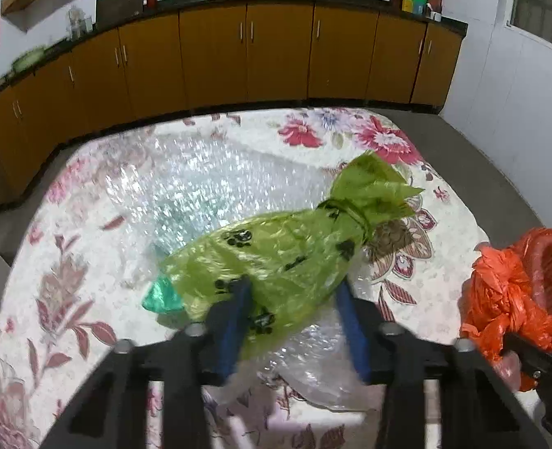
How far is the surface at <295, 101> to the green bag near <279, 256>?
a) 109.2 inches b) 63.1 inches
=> b) 63.1 inches
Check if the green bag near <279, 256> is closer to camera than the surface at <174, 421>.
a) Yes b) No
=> b) No
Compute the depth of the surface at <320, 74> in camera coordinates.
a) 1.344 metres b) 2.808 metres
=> a) 1.344 metres
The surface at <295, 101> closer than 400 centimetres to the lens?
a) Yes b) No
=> a) Yes
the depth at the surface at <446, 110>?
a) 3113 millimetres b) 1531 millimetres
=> b) 1531 millimetres
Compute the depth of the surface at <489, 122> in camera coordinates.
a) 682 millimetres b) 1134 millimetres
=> b) 1134 millimetres
